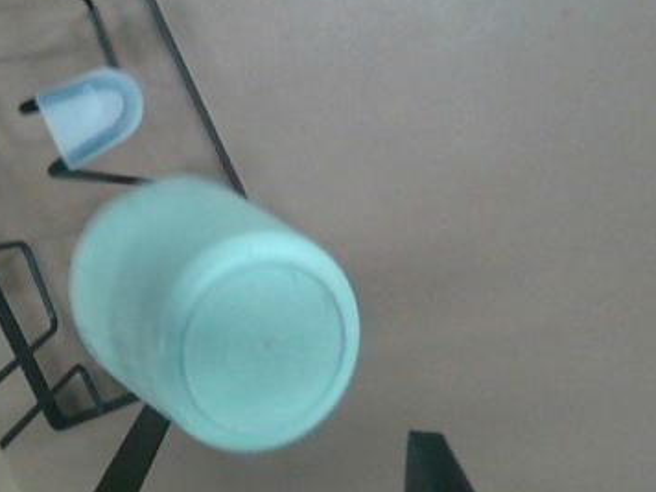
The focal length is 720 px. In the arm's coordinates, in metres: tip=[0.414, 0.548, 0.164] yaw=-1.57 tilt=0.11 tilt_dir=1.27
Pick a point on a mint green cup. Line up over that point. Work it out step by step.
Mint green cup: pixel (222, 317)
Going straight down, the gripper lands at: (213, 419)
Error right in the image: about 0.003 m
Error up in the image: about 0.026 m
Image right, in the arm's axes = (cos(yaw), sin(yaw)) = (cos(-1.57), sin(-1.57)) = (0.001, -1.000)
Image up, in the arm's axes = (-sin(yaw), cos(yaw)) = (1.000, 0.001)
Move = error right * image right + error up * image up = 0.003 * (0.001, -1.000) + 0.026 * (1.000, 0.001) = (0.026, -0.003) m
Goal = tip + move = (0.414, 0.548) + (0.026, -0.003) = (0.440, 0.545) m
Length of the move = sqrt(0.026^2 + (-0.003)^2) = 0.026 m
Lined up before the move (within 0.02 m)? 0.026 >= 0.02, so no
